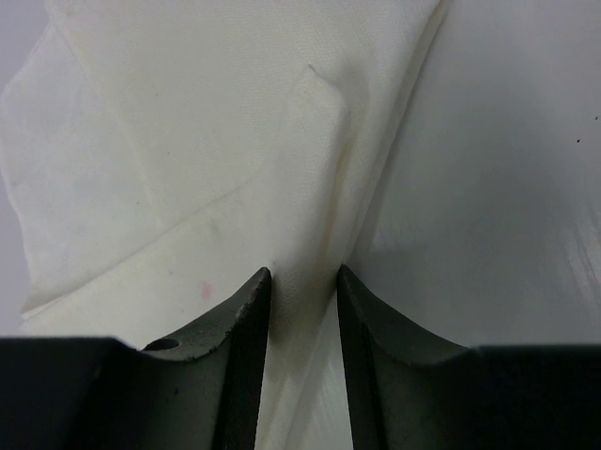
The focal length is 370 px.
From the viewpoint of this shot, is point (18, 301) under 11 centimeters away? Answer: no
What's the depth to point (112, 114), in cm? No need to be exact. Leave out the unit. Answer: 21
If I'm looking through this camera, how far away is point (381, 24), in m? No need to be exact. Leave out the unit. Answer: 0.13
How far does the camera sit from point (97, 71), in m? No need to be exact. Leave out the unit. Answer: 0.22
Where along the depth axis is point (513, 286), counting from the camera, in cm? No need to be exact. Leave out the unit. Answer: 12
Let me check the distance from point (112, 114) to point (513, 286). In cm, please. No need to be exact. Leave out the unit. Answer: 22
